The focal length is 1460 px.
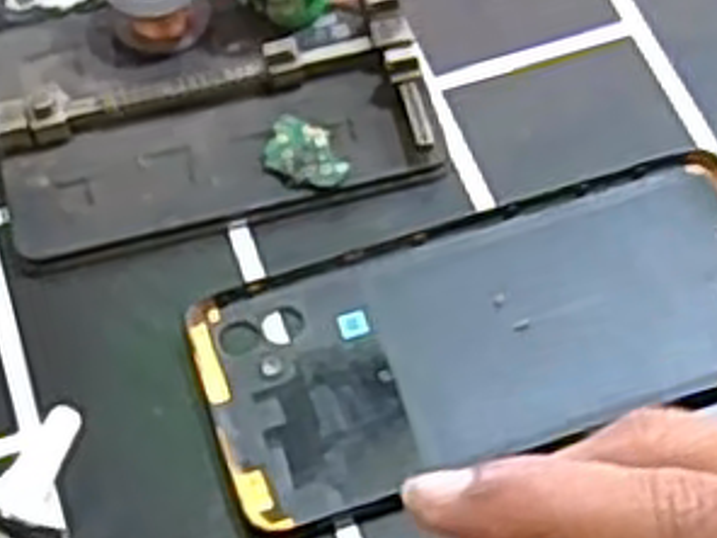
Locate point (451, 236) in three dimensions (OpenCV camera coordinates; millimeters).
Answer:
(27, -9, 420)

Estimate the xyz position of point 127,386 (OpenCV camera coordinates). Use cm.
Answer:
(-6.3, 3.2, 40.3)

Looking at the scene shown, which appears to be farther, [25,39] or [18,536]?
[25,39]

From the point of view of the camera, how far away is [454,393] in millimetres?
391

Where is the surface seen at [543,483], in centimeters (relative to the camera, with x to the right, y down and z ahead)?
(3.0, 3.5, 23.7)

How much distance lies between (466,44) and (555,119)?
0.133 ft

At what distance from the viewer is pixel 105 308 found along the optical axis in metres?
0.418

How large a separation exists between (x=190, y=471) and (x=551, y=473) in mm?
168

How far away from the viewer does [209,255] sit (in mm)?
424

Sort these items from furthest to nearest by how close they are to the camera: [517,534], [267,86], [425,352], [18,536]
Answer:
[267,86] > [425,352] > [18,536] > [517,534]

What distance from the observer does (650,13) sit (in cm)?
46.1

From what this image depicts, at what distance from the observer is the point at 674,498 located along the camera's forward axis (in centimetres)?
23.4

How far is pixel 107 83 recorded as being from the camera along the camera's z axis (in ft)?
1.467

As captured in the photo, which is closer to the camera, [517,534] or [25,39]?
[517,534]

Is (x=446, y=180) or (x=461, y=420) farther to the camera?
(x=446, y=180)

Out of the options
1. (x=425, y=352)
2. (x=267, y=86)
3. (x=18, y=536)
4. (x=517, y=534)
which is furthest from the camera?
(x=267, y=86)

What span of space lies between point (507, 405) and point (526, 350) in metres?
0.018

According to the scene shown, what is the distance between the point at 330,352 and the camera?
402 mm

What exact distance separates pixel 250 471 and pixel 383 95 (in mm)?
125

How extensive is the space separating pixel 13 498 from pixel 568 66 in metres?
0.213

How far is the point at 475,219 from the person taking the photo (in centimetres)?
42.4

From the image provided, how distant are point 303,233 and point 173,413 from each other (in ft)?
0.224

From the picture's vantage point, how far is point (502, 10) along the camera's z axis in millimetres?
471
